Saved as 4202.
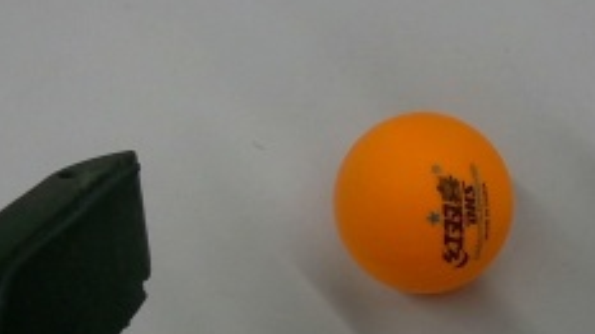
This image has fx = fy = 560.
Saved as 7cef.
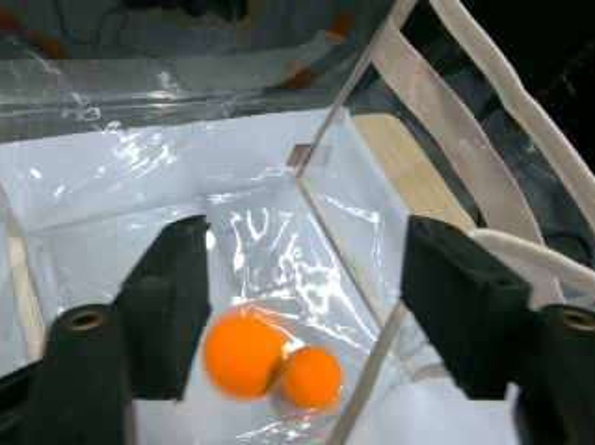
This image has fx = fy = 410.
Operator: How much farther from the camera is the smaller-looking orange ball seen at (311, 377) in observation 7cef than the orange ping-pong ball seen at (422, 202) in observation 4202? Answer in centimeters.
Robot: 15.6 centimeters
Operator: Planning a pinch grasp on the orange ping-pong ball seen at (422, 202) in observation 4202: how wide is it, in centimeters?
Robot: About 3.7 centimeters
